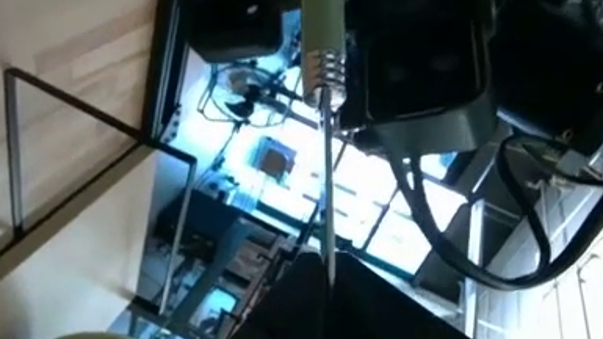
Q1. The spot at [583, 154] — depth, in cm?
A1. 24.0

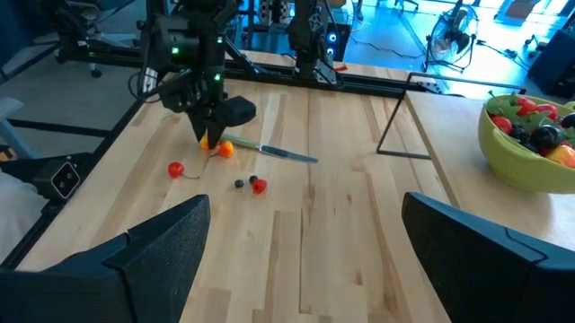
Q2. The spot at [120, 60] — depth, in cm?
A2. 77.2

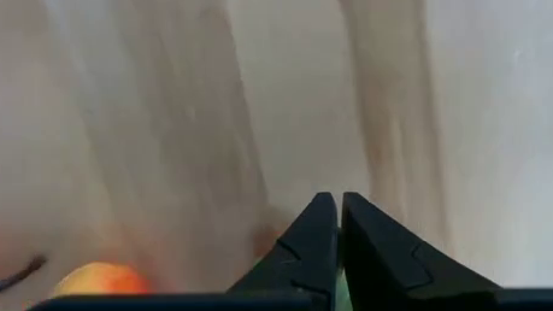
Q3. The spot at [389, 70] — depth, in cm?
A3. 11.5

